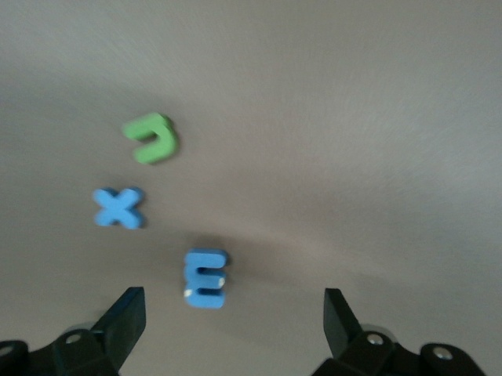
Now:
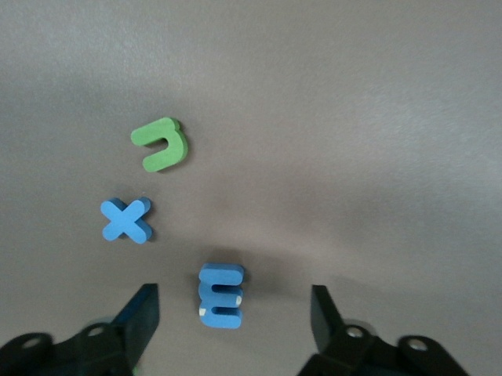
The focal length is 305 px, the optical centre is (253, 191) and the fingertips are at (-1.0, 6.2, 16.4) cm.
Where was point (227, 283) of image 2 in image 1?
[210, 266]
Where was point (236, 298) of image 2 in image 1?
[219, 280]
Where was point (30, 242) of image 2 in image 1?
[25, 228]
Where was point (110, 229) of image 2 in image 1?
[102, 216]
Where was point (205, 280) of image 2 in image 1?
[189, 264]
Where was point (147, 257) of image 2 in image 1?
[137, 242]
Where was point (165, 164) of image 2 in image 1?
[154, 157]
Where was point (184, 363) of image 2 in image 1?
[170, 341]
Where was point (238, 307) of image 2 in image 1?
[221, 289]
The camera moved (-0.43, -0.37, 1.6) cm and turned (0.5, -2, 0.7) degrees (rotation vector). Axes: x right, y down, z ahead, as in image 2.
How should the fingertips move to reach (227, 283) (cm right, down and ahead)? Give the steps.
Match in image 1: (210, 266)
Lens distortion: small
With the camera's turn undone = (210, 266) rotated by (-0.5, 2, -0.7) degrees = (222, 269)
Disparity in y = 269 - 283 = -14 px
Pixels from centre = 269 - 191 = 78 px
Depth = (focal length * move down - pixels from centre * move ahead) / disparity = (305 * (-0.37) - 78 * 1.6) / (-14) = (-112.85 - 124.8) / (-14) = -237.65 / (-14) = 17.0 cm
Right of the camera = (x - centre x) * depth / focal length = (227 - 253) * 17.0 / 305 = -1.4 cm
Down from the camera = (y - centre y) * depth / focal length = (283 - 191) * 17.0 / 305 = 5.1 cm
From the fingertips = (right, down, depth) - fingertips = (-1.4, 5.1, 17.0) - (-1.0, 6.2, 16.4) = (-0.4, -1.1, 0.6) cm
Between the fingers? maybe
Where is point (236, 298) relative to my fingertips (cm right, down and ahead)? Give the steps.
Match in image 1: (219, 280)
Lens distortion: small
With the camera's turn undone = (219, 280) rotated by (-0.5, 2, -0.7) degrees = (231, 283)
Disparity in y = 283 - 298 = -15 px
Pixels from centre = 283 - 191 = 92 px
Depth = (focal length * move down - pixels from centre * move ahead) / disparity = (305 * (-0.37) - 92 * 1.6) / (-15) = (-112.85 - 147.2) / (-15) = -260.05 / (-15) = 17.3 cm
Right of the camera = (x - centre x) * depth / focal length = (236 - 253) * 17.3 / 305 = -1.0 cm
Down from the camera = (y - centre y) * depth / focal length = (298 - 191) * 17.3 / 305 = 6.1 cm
From the fingertips = (right, down, depth) - fingertips = (-1.0, 6.1, 17.3) - (-1.0, 6.2, 16.4) = (0.0, -0.1, 0.9) cm
Between the fingers? maybe
